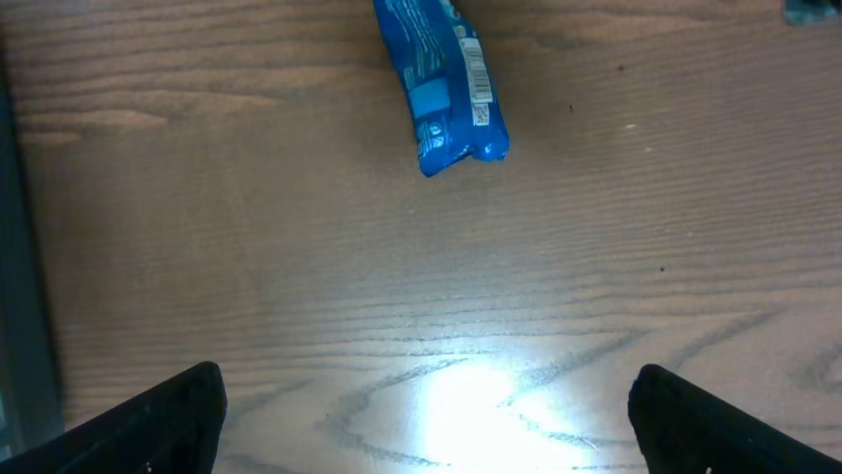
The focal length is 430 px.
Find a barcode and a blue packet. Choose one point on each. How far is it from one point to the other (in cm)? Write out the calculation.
Barcode: at (471, 52), depth ~ 23.2 cm
Blue packet: at (430, 40), depth ~ 23.2 cm
Offset across the image ~ 2.3 cm
Depth offset = 23.2 - 23.2 = 0.0 cm
Total distance = sqrt(offset across the image**2 + depth offset**2) = sqrt(2.3**2 + 0.0**2) = 2.3 cm
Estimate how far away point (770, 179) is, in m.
0.260
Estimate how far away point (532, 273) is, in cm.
27.1
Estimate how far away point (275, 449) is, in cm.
28.8
